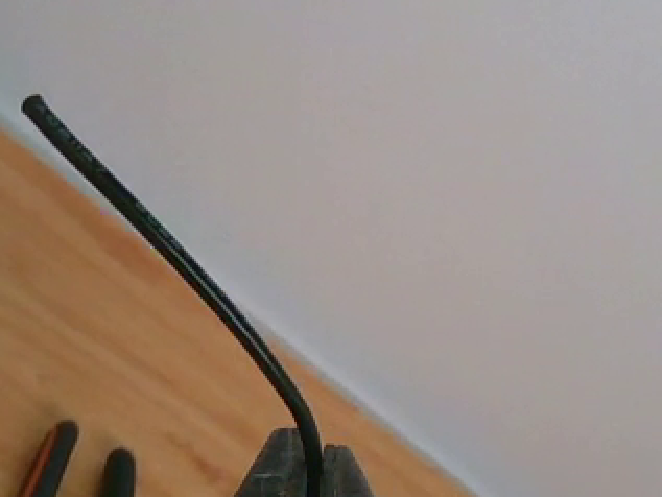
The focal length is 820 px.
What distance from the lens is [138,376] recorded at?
49.0 cm

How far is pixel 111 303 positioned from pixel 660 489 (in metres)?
0.475

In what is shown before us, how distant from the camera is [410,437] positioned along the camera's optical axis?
0.659m

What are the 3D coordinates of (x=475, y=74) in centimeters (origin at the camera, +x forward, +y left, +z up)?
(49.6, -8.4, 10.1)

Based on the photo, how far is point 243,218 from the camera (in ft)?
1.884

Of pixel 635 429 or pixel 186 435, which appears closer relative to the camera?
pixel 186 435

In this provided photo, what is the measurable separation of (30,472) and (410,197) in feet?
0.962

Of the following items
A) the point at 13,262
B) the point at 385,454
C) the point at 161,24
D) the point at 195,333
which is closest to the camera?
the point at 13,262

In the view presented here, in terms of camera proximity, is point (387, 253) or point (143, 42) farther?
point (387, 253)

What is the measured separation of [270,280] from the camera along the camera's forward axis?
1.969 ft

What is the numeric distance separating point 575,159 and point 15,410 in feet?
1.177

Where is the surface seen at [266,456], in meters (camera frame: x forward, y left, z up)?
(0.131, 0.011, -0.034)

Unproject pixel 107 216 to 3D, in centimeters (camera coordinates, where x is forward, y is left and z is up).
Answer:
(55.2, 15.0, 2.1)

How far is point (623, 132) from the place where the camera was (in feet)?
1.649

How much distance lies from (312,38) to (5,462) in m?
0.293

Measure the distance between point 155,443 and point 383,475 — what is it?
0.673 ft

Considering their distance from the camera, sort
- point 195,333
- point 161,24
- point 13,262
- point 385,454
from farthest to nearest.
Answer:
point 385,454 → point 195,333 → point 161,24 → point 13,262

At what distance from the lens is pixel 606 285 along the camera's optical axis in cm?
56.3

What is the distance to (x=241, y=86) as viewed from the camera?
0.521 m

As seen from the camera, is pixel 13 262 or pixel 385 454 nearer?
pixel 13 262

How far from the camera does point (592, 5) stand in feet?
1.528

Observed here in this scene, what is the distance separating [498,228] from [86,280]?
268 mm

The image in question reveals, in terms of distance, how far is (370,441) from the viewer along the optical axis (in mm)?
617
